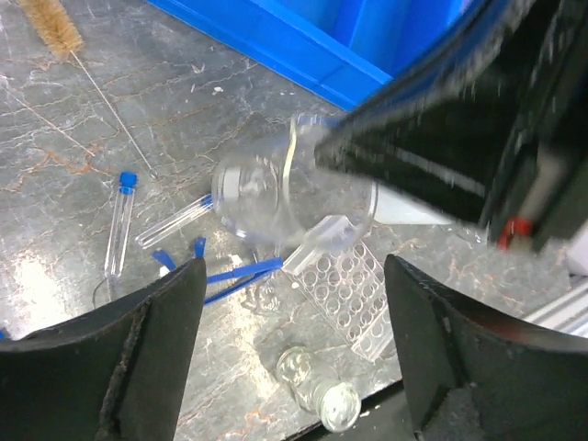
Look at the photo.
To reach the thin brush @ 48,16, does the blue bin @ 340,48 need to go left or right, judging by the image?
(a) right
(b) left
b
Moving forward 10cm, would the gripper's fingertips go farther than the blue bin @ 340,48?
(a) Yes
(b) No
b
